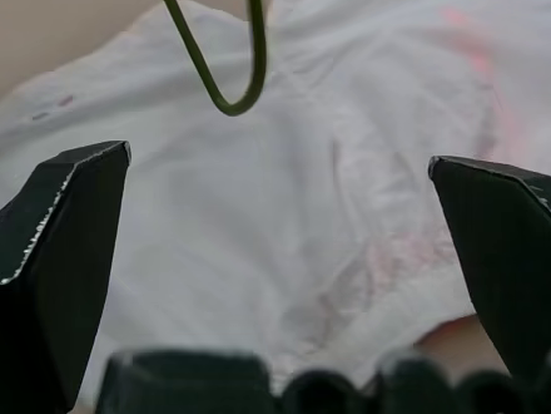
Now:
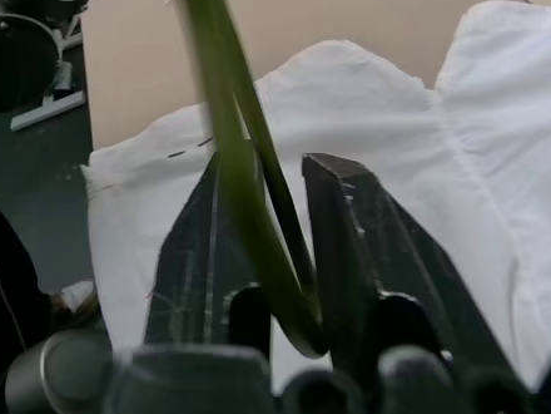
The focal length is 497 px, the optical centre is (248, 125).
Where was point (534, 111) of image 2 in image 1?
[340, 34]
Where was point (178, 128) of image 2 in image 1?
[37, 93]
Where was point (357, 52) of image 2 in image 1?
[196, 7]
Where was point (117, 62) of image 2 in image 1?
out of view
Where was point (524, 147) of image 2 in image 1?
[335, 61]
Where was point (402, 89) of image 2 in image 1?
[238, 32]
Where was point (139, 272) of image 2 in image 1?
hidden
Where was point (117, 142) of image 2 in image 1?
out of view
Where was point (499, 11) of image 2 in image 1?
out of view
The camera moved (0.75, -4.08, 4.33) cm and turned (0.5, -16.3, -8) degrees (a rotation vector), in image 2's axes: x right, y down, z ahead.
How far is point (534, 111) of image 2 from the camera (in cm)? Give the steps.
In image 1: (340, 34)
Lens distortion: small
Without the rotation = (340, 34) rotated by (-0.5, 16.3, 8) degrees = (512, 55)
Parallax in y = 55 − 111 = -56 px
Pixels from centre = 55 − 125 = -70 px
Depth = (focal length × move down − pixels from centre × move ahead) / parallax = (497 × (-4.08) − (-70) × 4.33) / (-56) = (-2027.76 − (-303.1)) / (-56) = -1724.66 / (-56) = 30.8 cm
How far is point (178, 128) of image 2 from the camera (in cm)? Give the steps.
In image 1: (37, 93)
Lens distortion: small
Without the rotation = (37, 93) rotated by (-0.5, 16.3, 8) degrees = (195, 82)
Parallax in y = 82 − 128 = -46 px
Pixels from centre = 82 − 125 = -43 px
Depth = (focal length × move down − pixels from centre × move ahead) / parallax = (497 × (-4.08) − (-43) × 4.33) / (-46) = (-2027.76 − (-186.19)) / (-46) = -1841.57 / (-46) = 40.0 cm
